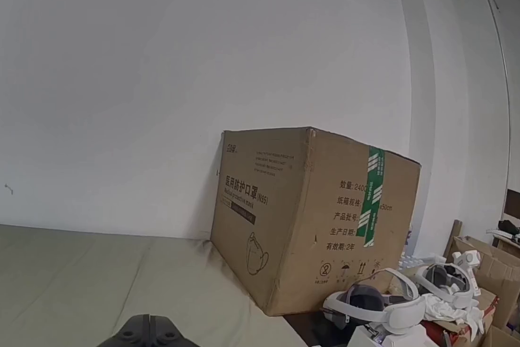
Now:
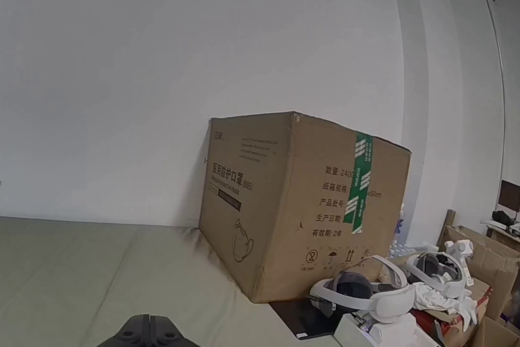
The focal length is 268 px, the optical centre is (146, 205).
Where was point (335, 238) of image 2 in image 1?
[348, 252]
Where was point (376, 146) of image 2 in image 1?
[388, 160]
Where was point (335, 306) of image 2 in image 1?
[348, 318]
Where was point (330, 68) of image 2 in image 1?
[340, 81]
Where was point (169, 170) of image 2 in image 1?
[182, 182]
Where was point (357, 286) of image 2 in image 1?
[369, 298]
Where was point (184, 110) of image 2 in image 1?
[197, 123]
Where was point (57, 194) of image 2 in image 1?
[70, 204]
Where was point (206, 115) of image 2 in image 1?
[218, 128]
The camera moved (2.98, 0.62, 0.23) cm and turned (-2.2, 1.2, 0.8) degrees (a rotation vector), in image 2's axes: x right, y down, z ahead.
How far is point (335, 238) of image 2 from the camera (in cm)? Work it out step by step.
In image 1: (348, 252)
Lens distortion: too large to triangulate
Estimated depth ≈ 62.0 cm
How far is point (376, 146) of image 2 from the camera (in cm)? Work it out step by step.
In image 1: (388, 160)
Lens distortion: too large to triangulate
Estimated depth ≈ 56.3 cm
